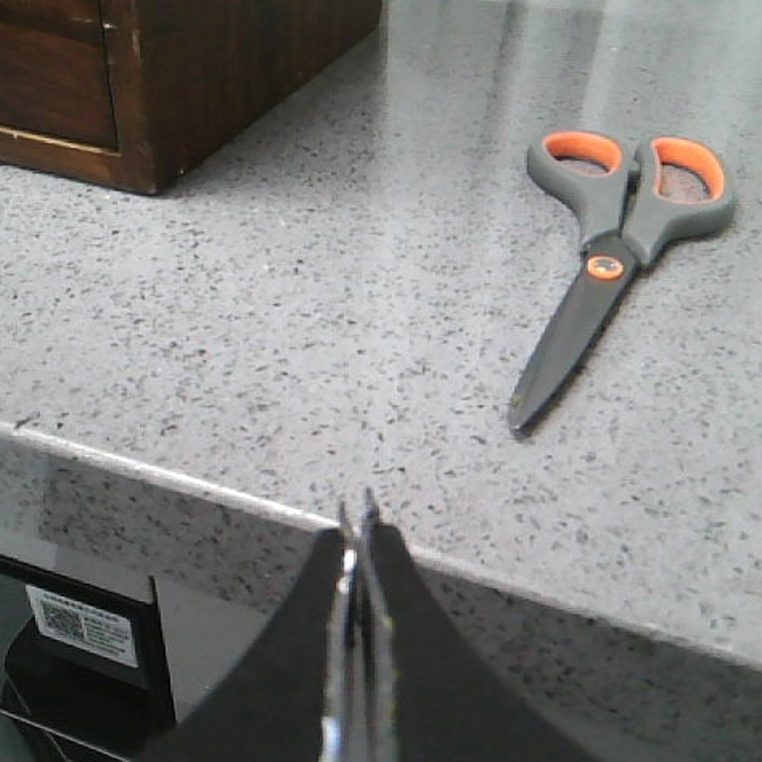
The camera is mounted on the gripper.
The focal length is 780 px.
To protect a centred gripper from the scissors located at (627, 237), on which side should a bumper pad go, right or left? Right
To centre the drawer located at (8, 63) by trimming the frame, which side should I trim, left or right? Right
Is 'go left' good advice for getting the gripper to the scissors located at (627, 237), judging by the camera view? No
